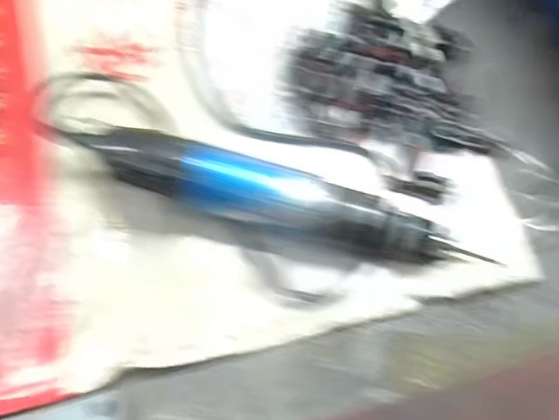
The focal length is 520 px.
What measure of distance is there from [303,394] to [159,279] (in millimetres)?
106

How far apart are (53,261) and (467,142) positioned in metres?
0.271

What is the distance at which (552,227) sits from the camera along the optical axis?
319mm

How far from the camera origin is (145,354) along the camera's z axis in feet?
0.971

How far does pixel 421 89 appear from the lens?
34.6 cm

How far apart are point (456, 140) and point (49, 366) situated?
11.11 inches

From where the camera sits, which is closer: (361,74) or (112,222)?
(112,222)

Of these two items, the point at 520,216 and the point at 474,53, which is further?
the point at 474,53

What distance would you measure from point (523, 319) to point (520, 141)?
0.116 meters

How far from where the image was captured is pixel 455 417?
0.942 feet

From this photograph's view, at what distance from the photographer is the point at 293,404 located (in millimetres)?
291

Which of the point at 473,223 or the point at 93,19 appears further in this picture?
the point at 93,19

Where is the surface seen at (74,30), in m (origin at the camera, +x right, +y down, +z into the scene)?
(-0.147, -0.129, 0.376)

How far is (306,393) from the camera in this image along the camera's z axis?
293mm

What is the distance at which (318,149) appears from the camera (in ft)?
1.138

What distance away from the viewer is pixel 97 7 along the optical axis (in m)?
0.383

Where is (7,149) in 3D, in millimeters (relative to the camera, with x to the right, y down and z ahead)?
(-180, -40, 347)

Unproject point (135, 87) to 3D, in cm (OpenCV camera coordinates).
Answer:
(-10.0, -8.5, 36.2)

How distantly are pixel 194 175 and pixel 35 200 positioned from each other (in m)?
0.108

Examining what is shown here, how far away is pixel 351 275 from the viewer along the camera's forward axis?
1.016 ft

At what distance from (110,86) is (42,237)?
0.368 feet
